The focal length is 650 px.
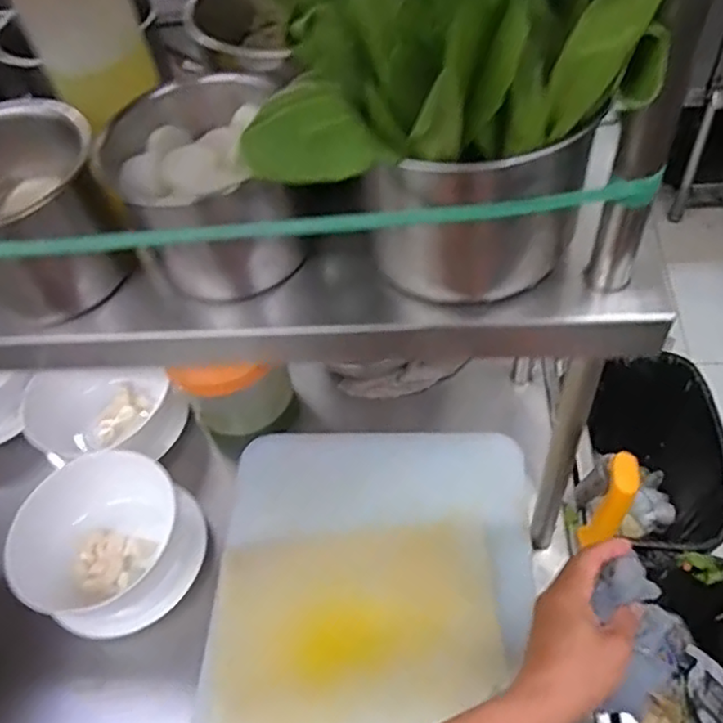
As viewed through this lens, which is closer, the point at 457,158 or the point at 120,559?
the point at 457,158

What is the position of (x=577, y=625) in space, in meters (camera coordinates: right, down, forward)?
(0.169, 0.207, 0.495)

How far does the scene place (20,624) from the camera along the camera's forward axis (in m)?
0.714

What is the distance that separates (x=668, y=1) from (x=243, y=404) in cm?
64.2

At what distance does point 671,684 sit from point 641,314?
98.7cm

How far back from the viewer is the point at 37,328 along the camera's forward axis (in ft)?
1.422

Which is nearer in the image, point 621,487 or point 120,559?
point 621,487

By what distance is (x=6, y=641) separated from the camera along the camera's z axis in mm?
709

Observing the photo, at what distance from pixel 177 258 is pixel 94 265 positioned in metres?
0.052

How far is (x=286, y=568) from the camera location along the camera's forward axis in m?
0.651

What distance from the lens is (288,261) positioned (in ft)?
1.404

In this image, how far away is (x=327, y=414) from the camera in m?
0.913

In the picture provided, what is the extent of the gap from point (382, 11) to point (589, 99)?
0.096 metres

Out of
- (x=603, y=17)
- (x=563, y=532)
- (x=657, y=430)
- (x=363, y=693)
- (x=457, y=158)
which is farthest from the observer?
(x=657, y=430)

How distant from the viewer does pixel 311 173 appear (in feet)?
1.053

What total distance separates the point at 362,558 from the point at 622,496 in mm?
269

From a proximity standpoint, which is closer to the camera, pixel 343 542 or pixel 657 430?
pixel 343 542

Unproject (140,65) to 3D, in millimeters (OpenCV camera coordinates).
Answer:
(-138, -184, 422)

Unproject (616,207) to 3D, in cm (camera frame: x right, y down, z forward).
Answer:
(14.0, -8.4, 36.1)

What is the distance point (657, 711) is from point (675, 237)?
68.56 inches

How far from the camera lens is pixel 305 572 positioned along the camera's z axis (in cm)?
64.4

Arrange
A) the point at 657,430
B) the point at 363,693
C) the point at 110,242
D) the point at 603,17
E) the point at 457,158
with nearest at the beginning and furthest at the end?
1. the point at 603,17
2. the point at 457,158
3. the point at 110,242
4. the point at 363,693
5. the point at 657,430

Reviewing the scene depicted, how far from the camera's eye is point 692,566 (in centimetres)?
104.0
